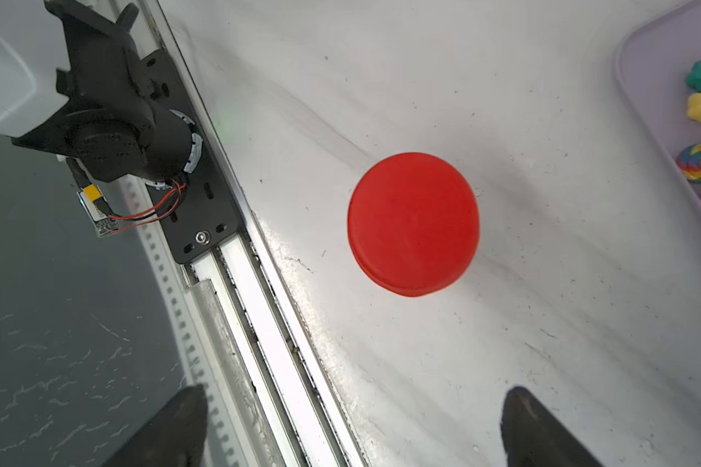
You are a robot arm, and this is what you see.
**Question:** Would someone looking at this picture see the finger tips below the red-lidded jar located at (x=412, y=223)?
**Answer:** yes

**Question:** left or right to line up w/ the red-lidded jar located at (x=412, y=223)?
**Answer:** right

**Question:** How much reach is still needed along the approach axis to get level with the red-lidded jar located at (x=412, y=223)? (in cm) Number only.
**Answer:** 9.3

